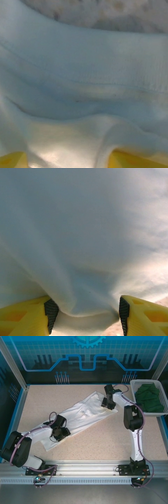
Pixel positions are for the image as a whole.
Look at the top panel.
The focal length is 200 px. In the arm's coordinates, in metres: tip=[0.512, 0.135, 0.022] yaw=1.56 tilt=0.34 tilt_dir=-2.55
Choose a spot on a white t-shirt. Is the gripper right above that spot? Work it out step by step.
White t-shirt: pixel (68, 151)
Spot straight below the gripper: (67, 161)
Error right in the image ≈ 0.001 m
Error up in the image ≈ 0.005 m
Image right, in the arm's axes = (cos(yaw), sin(yaw)) = (cos(1.56), sin(1.56)) = (0.011, 1.000)
Image up, in the arm's axes = (-sin(yaw), cos(yaw)) = (-1.000, 0.011)
Move = error right × image right + error up × image up = 0.001 × (0.011, 1.000) + 0.005 × (-1.000, 0.011) = (-0.005, 0.001) m
Target = tip + move = (0.512, 0.135) + (-0.005, 0.001) = (0.507, 0.136) m
Length of the move = √((-0.005)² + 0.001²) = 0.005 m
Lined up (within 0.02 m)? 0.005 < 0.02, so yes
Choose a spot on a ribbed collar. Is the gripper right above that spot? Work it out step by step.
Ribbed collar: pixel (113, 66)
Spot straight below the gripper: (67, 161)
Error right in the image ≈ 0.021 m
Error up in the image ≈ 0.044 m
Image right, in the arm's axes = (cos(yaw), sin(yaw)) = (cos(1.56), sin(1.56)) = (0.011, 1.000)
Image up, in the arm's axes = (-sin(yaw), cos(yaw)) = (-1.000, 0.011)
Move = error right × image right + error up × image up = 0.021 × (0.011, 1.000) + 0.044 × (-1.000, 0.011) = (-0.044, 0.021) m
Target = tip + move = (0.512, 0.135) + (-0.044, 0.021) = (0.468, 0.156) m
Length of the move = √((-0.044)² + 0.021²) = 0.049 m
Lined up (within 0.02 m)? 0.049 ≥ 0.02, so no
